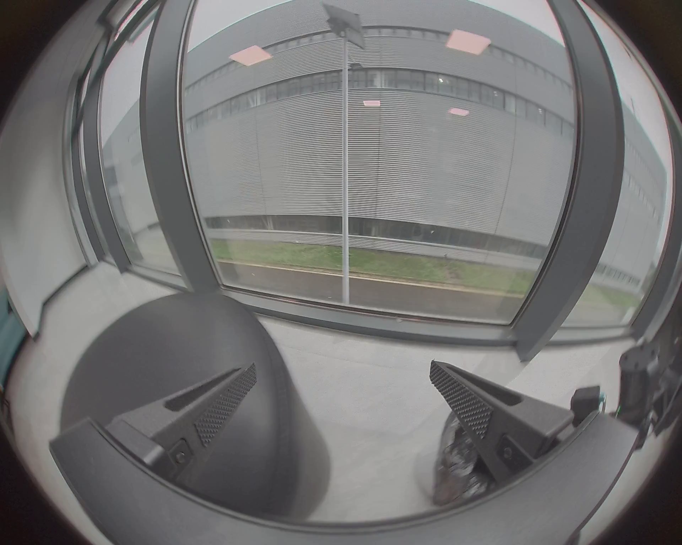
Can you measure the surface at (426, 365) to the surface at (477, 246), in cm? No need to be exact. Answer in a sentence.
Taking depth into account, the surface at (426, 365) and the surface at (477, 246) are 44 centimetres apart.
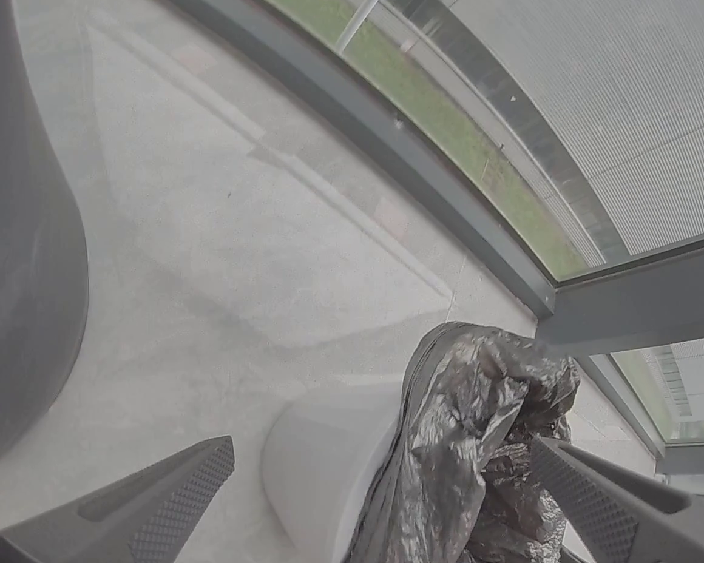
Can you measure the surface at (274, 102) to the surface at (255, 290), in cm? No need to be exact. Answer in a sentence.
Taking depth into account, the surface at (274, 102) and the surface at (255, 290) are 30 centimetres apart.
